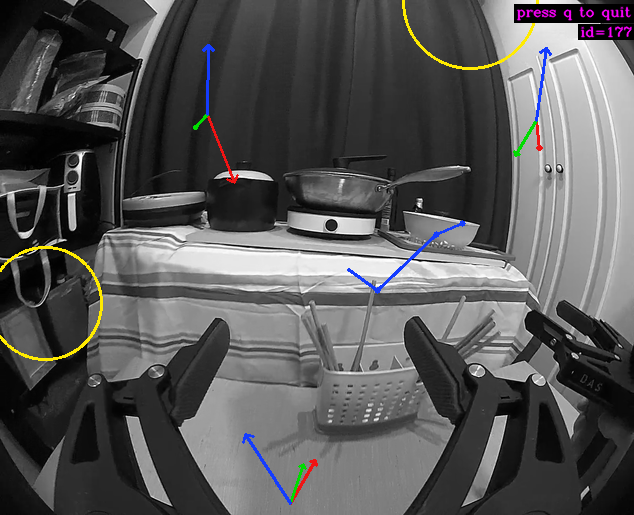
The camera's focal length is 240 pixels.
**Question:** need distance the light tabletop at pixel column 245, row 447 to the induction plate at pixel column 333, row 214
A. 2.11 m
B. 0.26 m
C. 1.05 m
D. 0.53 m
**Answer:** D

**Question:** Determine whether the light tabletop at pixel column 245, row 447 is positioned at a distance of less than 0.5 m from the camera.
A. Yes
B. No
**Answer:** A

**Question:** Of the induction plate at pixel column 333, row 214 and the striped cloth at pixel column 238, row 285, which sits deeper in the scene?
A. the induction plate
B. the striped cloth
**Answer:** A

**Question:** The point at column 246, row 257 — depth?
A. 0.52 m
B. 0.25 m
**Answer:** A

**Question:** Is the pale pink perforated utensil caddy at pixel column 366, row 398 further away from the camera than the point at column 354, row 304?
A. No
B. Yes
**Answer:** A

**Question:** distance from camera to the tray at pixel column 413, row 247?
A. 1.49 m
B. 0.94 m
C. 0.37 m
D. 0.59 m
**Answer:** D

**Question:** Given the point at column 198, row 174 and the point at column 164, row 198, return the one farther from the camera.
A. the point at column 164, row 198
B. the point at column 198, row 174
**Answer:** B

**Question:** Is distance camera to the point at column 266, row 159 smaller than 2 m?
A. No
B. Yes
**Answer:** B

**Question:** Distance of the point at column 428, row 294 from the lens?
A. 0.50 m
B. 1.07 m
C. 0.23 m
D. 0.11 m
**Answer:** A

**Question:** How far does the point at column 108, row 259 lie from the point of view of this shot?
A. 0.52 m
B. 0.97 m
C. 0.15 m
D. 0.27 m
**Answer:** A

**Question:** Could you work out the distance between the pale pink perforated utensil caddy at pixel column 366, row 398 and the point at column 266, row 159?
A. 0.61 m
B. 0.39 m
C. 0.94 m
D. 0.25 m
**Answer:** C

